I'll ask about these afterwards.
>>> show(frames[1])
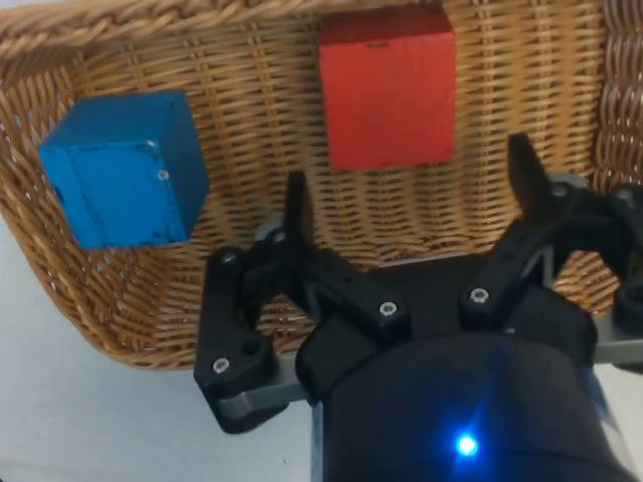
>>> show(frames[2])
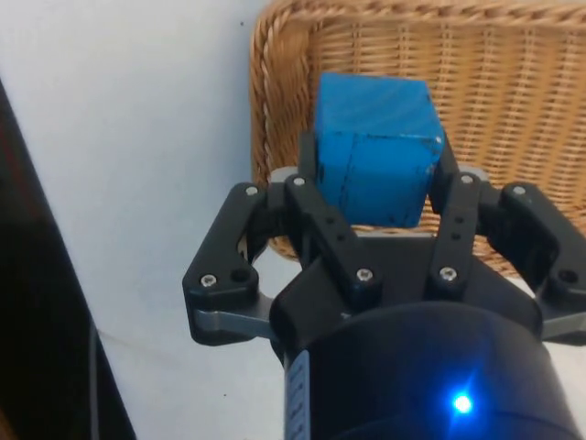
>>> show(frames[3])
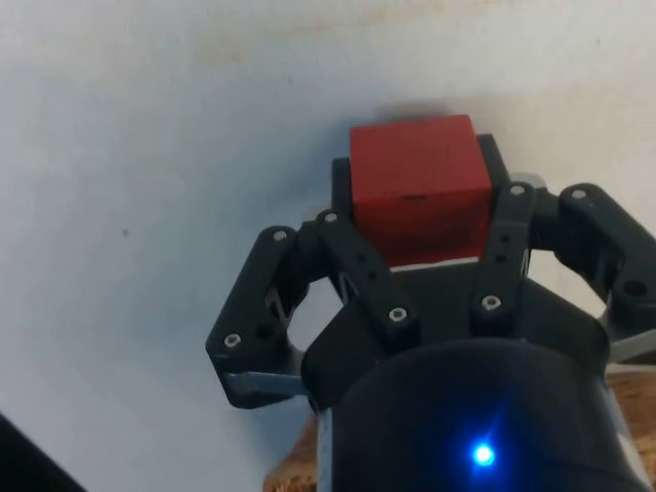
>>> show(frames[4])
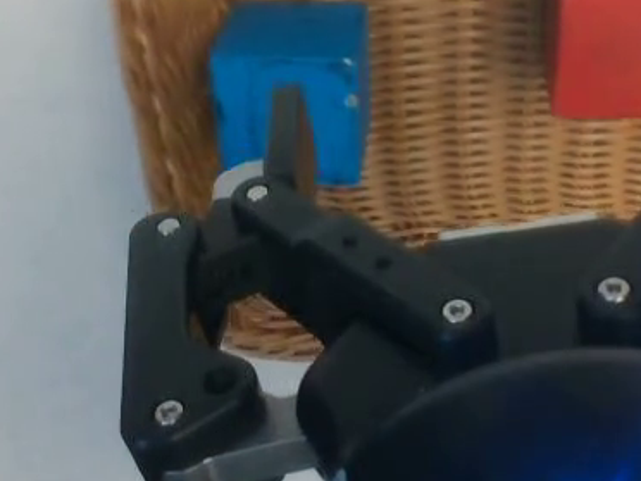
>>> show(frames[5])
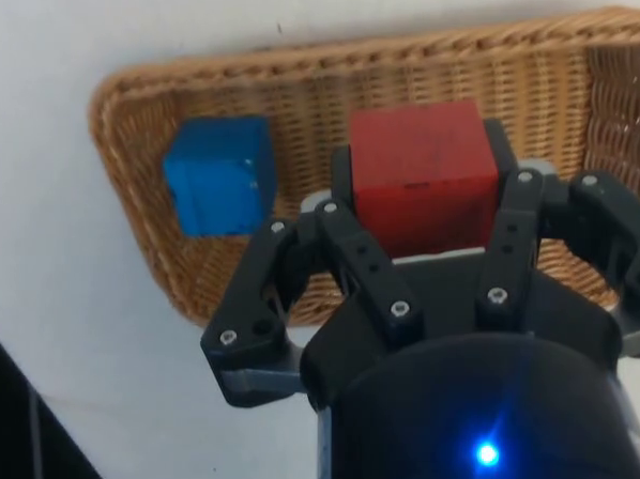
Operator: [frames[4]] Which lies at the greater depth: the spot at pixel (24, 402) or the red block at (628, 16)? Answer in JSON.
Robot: {"value": "spot at pixel (24, 402)"}
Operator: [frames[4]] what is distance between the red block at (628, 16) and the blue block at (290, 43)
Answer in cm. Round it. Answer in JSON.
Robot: {"value_cm": 11}
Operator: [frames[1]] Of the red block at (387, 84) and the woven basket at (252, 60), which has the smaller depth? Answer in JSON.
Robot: {"value": "red block"}
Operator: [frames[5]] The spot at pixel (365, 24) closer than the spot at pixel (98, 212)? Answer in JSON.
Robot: {"value": true}
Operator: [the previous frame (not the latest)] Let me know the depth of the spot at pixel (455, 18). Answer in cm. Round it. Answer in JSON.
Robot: {"value_cm": 39}
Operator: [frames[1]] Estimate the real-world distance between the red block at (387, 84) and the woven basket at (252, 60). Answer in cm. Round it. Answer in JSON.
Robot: {"value_cm": 8}
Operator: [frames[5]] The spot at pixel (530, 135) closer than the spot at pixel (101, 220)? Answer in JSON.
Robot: {"value": true}
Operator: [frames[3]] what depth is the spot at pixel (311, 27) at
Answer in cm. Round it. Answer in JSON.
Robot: {"value_cm": 24}
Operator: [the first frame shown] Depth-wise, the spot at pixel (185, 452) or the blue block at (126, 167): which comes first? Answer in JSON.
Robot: {"value": "blue block at (126, 167)"}
